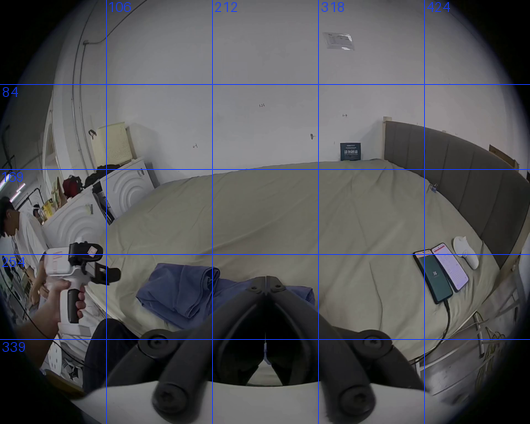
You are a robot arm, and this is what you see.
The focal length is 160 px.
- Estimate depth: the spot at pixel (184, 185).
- 43.7 inches
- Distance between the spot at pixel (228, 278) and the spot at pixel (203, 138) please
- 47.8 inches
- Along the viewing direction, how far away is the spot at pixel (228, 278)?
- 14.1 inches
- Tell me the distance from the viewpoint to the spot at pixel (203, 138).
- 46.2 inches
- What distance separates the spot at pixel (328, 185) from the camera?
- 26.8 inches
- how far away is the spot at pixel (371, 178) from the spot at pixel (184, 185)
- 49.1 inches
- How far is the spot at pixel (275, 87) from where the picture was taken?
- 35.1 inches
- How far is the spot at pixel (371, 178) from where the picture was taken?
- 26.2 inches
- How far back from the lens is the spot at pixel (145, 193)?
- 49.8 inches
